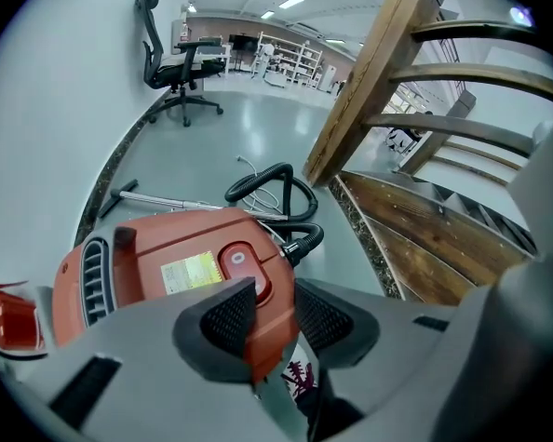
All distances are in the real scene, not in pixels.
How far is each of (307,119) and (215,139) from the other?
132.3 centimetres

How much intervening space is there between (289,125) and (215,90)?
1422 millimetres

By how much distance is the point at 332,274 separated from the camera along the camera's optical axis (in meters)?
0.603

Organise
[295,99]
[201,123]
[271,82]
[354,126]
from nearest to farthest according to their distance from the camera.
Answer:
[354,126], [201,123], [295,99], [271,82]

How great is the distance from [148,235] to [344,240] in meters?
0.790

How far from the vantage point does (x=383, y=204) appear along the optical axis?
578 millimetres

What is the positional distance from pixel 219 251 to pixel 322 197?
0.817m

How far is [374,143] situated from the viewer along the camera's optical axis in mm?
1974

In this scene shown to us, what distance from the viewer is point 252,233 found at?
0.140 metres

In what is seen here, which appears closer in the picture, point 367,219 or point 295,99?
point 367,219

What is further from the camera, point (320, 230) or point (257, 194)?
point (257, 194)

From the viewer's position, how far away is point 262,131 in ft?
3.515

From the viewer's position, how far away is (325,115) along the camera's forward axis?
192.5 cm

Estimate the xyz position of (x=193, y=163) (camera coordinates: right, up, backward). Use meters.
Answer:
(-0.487, 0.333, -0.705)

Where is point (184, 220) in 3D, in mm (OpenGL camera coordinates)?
(-89, 0, -122)

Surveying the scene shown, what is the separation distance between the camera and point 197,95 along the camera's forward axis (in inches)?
41.08

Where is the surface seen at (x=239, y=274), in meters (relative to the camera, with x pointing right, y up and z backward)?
(-0.031, -0.046, -0.114)

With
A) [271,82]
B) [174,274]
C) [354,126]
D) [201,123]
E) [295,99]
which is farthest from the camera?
[271,82]

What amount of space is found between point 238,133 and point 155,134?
0.670 m

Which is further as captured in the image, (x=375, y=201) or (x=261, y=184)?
(x=375, y=201)

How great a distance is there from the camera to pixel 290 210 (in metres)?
0.721

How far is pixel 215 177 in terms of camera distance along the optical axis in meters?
0.698

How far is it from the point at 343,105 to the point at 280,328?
778 mm
